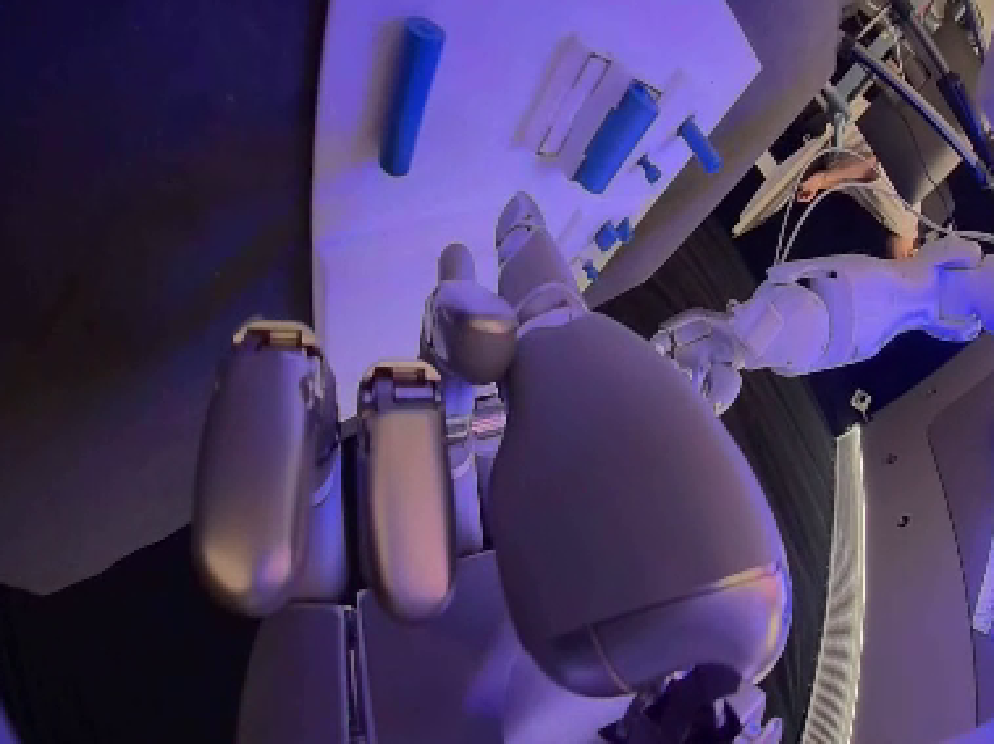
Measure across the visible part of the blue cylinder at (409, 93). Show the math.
True span ≈ 4.9 cm
Endpoints: (389, 175), (427, 22)
Apparent span = √((427 − 389)² + (175 − 22)²) = 158 px
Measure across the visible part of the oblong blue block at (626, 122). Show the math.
True span ≈ 6.4 cm
Endpoints: (583, 188), (650, 87)
Apparent span = √((650 − 583)² + (188 − 87)²) = 121 px
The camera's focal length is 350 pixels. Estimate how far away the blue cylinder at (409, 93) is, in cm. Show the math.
Distance = focal length × true span ÷ apparent span = 350 × 4.9 ÷ 158 = 10.9 cm
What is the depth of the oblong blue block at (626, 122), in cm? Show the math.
Distance = focal length × true span ÷ apparent span = 350 × 6.4 ÷ 121 = 18.5 cm
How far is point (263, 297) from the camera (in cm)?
14.5
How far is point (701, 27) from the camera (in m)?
0.185
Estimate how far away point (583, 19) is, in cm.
13.7
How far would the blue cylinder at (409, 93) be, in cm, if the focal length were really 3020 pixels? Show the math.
Distance = focal length × true span ÷ apparent span = 3020 × 4.9 ÷ 158 = 93.7 cm
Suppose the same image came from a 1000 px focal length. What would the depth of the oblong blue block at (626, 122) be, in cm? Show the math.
Distance = focal length × true span ÷ apparent span = 1000 × 6.4 ÷ 121 = 52.9 cm
